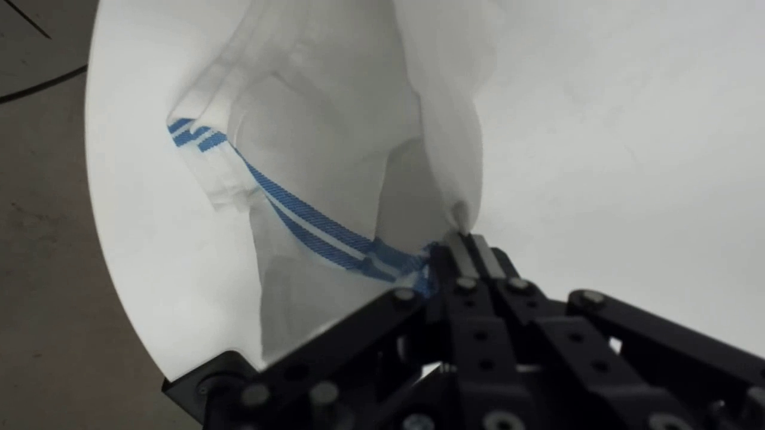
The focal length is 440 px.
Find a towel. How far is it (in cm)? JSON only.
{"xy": [334, 131], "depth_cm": 34.1}
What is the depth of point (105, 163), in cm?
35.9
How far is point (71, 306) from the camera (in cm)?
126.2
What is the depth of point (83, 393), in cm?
138.5
